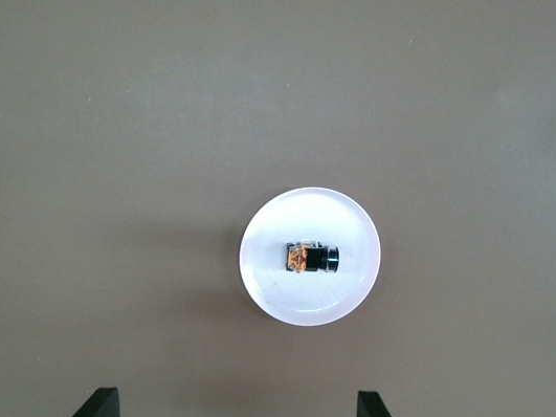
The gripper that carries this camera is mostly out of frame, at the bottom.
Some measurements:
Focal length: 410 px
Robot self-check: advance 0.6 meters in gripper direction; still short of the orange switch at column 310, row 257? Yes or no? No
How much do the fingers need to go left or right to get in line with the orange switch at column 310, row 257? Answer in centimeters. 6.8 to the right
